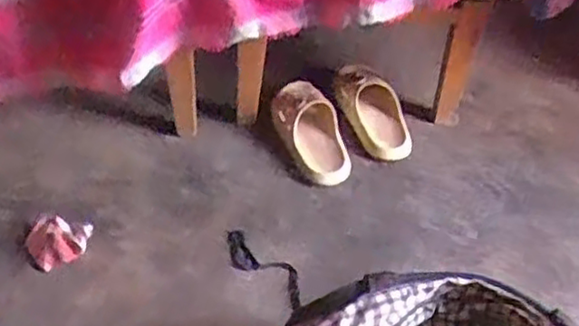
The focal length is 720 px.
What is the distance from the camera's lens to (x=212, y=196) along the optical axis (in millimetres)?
1097

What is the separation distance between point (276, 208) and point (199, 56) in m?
0.258

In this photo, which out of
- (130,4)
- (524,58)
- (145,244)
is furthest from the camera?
(524,58)

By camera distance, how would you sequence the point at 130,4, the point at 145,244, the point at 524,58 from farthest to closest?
the point at 524,58, the point at 145,244, the point at 130,4

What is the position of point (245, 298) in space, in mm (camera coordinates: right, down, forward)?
(-62, 191, 997)

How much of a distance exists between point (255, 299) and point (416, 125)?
0.473m

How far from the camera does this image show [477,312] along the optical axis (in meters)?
0.795

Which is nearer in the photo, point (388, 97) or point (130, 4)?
point (130, 4)

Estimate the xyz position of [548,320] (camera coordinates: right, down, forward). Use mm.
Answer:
(277, 168, 761)

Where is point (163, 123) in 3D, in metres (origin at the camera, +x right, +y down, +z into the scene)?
(-0.204, -0.063, 1.162)

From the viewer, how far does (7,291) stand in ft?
3.185

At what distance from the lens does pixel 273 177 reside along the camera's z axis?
3.713ft

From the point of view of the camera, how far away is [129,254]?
1029 mm

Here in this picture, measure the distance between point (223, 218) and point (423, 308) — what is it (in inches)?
15.10

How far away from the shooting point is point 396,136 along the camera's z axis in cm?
121.0

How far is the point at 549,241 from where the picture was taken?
110.1 centimetres

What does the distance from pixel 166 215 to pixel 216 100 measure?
0.194 metres

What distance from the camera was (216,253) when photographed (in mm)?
1046

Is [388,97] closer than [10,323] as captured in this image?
No

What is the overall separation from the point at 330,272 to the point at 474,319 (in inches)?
11.57

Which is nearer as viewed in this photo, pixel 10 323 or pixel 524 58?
pixel 10 323

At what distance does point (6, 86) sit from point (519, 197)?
815 millimetres

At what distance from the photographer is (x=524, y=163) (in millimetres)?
1180
